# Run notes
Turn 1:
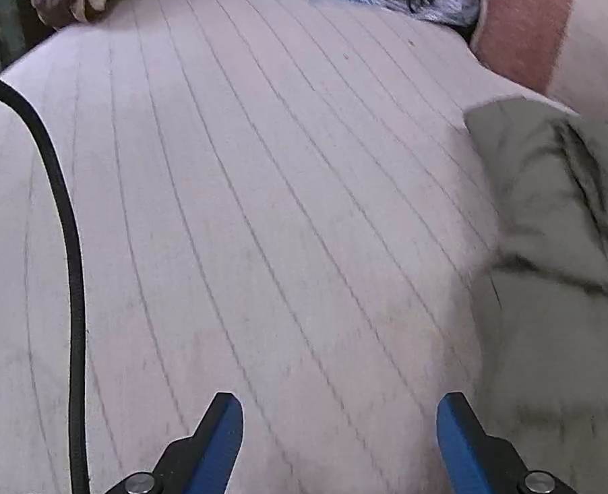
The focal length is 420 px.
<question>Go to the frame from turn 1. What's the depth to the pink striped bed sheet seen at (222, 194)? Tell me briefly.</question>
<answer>Depth: 0.252 meters.</answer>
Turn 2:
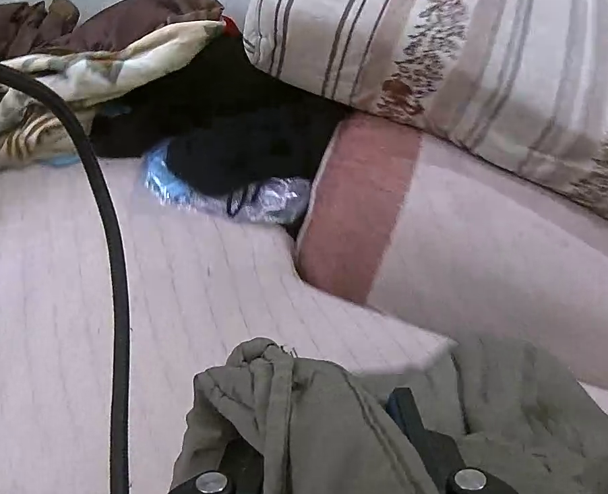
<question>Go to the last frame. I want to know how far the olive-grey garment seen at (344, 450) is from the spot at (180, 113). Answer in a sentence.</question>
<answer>It comes to 0.570 meters.</answer>
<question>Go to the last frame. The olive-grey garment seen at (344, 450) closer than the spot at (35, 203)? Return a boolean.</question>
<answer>true</answer>
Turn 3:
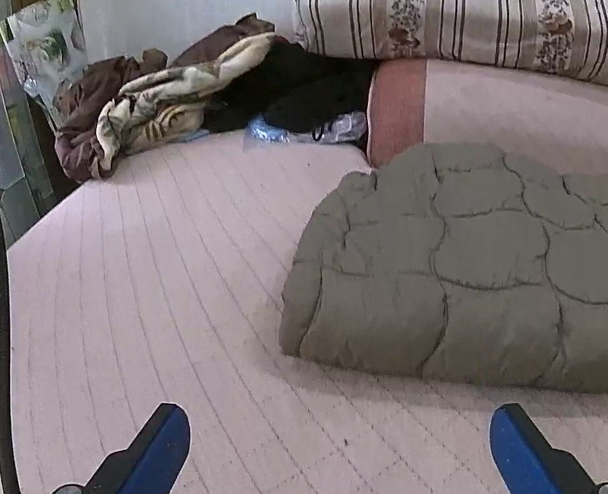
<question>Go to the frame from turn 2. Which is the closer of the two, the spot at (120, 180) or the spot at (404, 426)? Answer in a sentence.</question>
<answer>The spot at (404, 426) is nearer.</answer>
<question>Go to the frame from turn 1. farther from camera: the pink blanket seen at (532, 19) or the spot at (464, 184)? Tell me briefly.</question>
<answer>Probably the pink blanket seen at (532, 19).</answer>
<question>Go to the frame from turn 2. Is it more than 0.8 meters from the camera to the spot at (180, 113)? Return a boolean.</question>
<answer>false</answer>
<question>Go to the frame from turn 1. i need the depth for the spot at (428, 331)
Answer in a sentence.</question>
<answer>It's roughly 0.203 meters from the lens.</answer>
